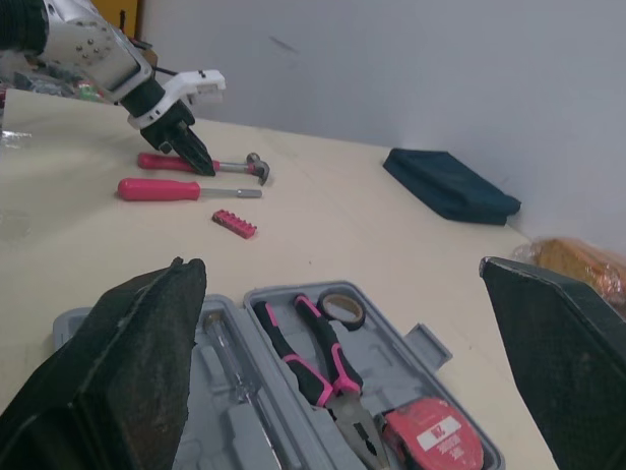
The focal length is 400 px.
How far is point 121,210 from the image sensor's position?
415mm

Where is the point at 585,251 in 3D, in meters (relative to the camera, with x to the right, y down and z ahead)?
(0.413, 0.025, 0.600)

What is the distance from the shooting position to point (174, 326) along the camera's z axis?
79 millimetres

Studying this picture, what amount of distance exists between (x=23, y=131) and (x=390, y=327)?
47.3cm

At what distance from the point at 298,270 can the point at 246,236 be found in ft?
0.227

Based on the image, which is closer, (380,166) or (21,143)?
(21,143)

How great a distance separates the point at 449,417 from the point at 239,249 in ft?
0.832

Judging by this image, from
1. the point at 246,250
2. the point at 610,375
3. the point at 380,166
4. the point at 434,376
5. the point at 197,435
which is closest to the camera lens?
the point at 610,375

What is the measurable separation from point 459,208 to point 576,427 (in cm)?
69.7

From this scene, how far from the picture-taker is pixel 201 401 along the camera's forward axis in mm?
253

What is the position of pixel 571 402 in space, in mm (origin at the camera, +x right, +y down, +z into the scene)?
(44, 28, 67)

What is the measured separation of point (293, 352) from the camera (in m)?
0.298

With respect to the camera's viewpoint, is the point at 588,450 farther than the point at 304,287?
No

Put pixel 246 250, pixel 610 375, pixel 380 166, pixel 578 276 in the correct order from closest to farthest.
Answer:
pixel 610 375 < pixel 246 250 < pixel 578 276 < pixel 380 166

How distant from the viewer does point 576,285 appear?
71 millimetres

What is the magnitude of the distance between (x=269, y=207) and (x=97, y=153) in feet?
0.717

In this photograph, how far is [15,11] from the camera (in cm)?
34.8

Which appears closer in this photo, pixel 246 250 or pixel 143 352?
pixel 143 352

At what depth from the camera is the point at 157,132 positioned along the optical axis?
0.484 metres

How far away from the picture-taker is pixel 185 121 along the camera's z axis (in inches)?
19.49

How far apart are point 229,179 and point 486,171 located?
588 mm

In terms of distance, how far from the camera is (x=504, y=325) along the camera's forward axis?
90 mm

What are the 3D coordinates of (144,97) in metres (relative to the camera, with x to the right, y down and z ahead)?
(-0.190, -0.157, 0.457)
